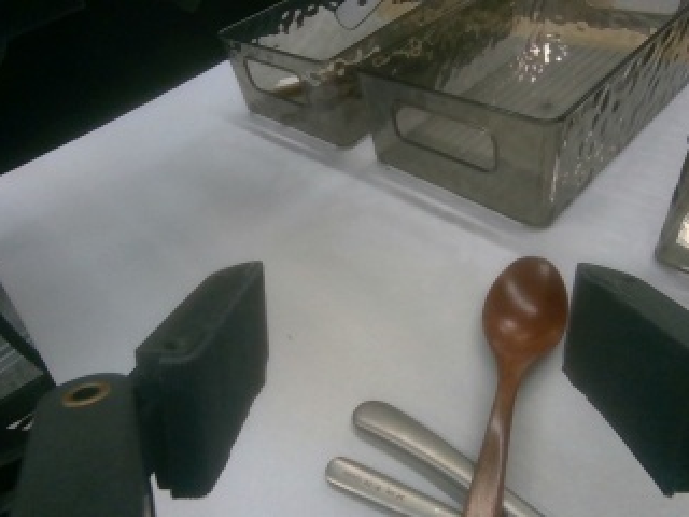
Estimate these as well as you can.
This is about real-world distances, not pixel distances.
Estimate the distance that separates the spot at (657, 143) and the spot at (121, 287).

39.0 centimetres

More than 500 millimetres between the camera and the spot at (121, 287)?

nope

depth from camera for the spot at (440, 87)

38.7 centimetres

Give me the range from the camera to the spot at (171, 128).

49.0 centimetres

